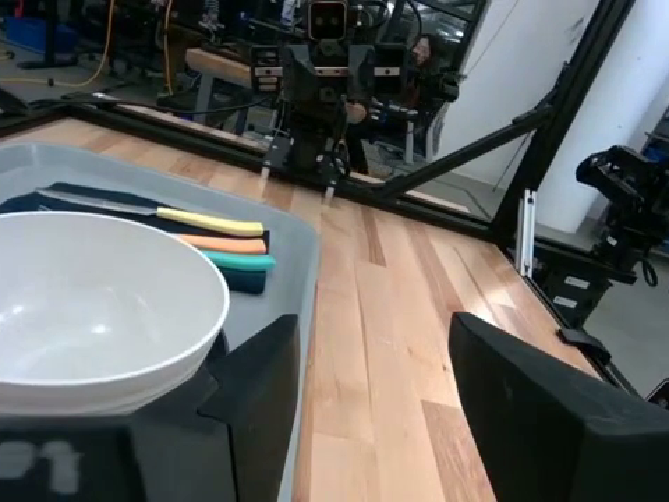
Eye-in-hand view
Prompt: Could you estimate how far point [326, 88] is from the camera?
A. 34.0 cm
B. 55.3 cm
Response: B

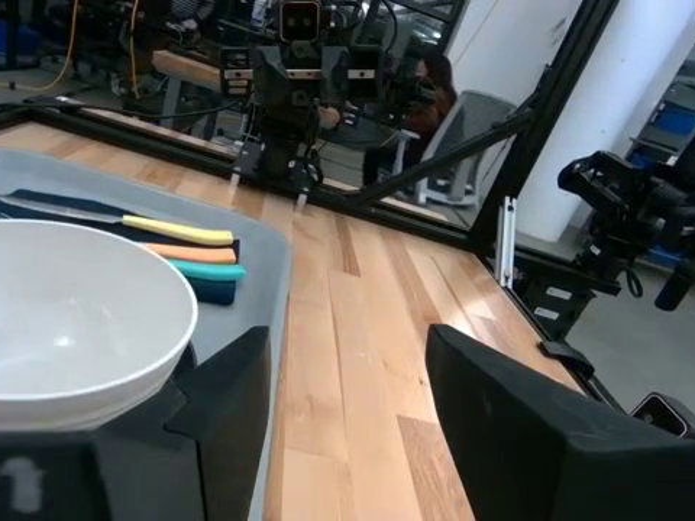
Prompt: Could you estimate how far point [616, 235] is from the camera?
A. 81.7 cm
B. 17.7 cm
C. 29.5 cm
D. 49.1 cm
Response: A

